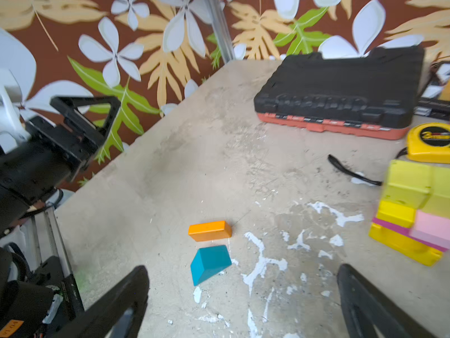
- If you pull the yellow tape measure toward the centre of the photo, on which side of it are you, right or left?
- left
- Sideways bump of the yellow tape measure with the gripper: leading edge is right or left, camera view?
- right
